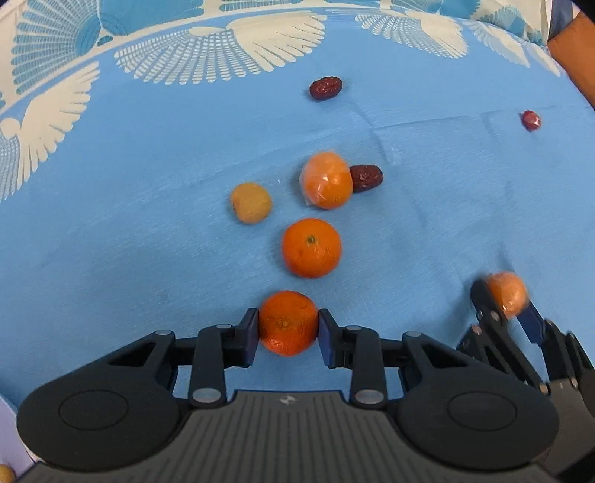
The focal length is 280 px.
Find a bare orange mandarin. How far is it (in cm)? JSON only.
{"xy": [288, 322], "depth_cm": 13.1}
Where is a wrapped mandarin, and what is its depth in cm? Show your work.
Pixel: (327, 180)
Edges: (301, 187), (350, 173)
Apparent size = √((350 − 301)² + (187 − 173)²) = 51 px
True size ≈ 3.5 cm
Depth = focal length × true size / apparent size = 280 × 3.5 / 51 = 19.2 cm
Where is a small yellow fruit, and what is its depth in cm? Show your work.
Pixel: (250, 202)
Edges: (241, 183), (261, 220)
Apparent size = √((261 − 241)² + (220 − 183)²) = 42 px
True size ≈ 2.8 cm
Depth = focal length × true size / apparent size = 280 × 2.8 / 42 = 18.7 cm
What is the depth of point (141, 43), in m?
0.24
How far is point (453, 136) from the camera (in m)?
0.23
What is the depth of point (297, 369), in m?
0.16
